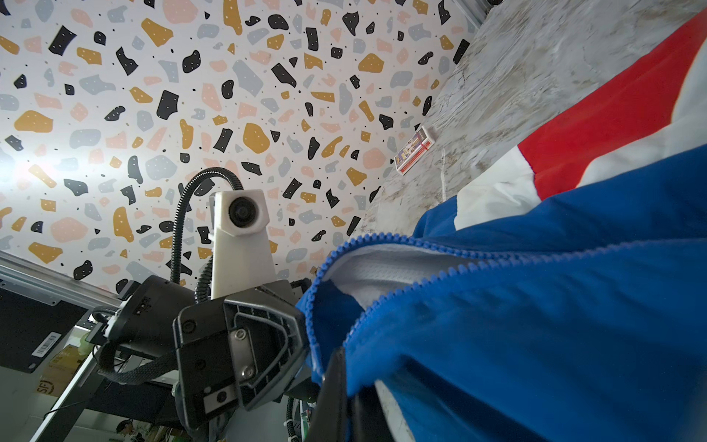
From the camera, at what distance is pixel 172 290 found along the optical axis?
22.6cm

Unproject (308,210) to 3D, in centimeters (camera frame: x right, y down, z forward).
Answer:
(-10.3, -2.1, 64.6)

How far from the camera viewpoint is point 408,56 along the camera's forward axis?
1.988ft

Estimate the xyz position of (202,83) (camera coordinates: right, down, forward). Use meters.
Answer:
(-0.315, -0.276, 0.537)

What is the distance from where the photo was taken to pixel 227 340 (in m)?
0.161

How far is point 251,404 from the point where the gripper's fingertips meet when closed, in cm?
9.3

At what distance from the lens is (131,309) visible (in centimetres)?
19.9

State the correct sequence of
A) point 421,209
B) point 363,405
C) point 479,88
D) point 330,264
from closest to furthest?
point 363,405
point 330,264
point 421,209
point 479,88

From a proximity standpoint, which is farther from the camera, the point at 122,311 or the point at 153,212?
the point at 153,212

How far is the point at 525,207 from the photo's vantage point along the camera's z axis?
195mm

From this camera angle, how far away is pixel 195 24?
51.2 centimetres

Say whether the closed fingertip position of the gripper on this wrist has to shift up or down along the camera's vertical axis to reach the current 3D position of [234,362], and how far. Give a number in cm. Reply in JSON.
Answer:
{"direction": "down", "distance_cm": 3.3}

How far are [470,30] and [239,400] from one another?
80.8cm

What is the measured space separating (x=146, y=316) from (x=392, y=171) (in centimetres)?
49.8

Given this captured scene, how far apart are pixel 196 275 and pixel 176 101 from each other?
0.377 meters

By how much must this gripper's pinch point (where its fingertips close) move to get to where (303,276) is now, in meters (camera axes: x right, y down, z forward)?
(-0.122, 0.096, 0.590)

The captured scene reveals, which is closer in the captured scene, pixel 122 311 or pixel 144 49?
pixel 122 311

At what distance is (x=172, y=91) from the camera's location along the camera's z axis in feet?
1.737

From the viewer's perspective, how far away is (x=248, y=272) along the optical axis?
187 mm

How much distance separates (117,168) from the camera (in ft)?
1.759

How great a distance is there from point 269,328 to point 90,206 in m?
0.641

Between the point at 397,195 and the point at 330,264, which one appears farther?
the point at 397,195

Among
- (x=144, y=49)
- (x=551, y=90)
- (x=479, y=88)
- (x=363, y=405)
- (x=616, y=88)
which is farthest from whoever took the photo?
(x=144, y=49)

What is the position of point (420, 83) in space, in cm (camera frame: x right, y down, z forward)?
(18.4, -32.2, 62.7)

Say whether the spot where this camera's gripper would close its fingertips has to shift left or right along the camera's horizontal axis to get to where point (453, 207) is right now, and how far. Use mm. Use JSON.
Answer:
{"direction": "right", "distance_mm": 124}

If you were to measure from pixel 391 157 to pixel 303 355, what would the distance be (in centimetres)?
59.4

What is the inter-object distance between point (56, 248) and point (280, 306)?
0.716 metres
